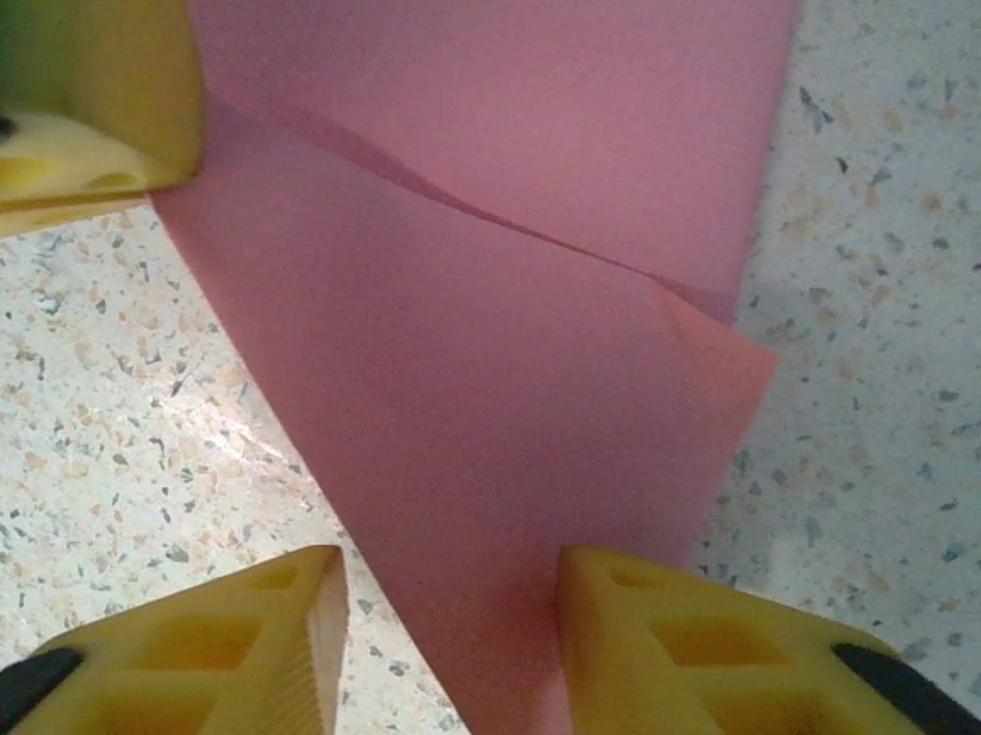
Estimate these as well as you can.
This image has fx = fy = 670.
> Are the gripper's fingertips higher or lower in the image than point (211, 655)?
In the image, the gripper's fingertips appear higher than point (211, 655).
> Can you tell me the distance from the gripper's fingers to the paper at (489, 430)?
Around 0.023 m to the paper at (489, 430).
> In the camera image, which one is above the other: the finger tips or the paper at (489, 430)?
In the camera image, the paper at (489, 430) is above the finger tips.
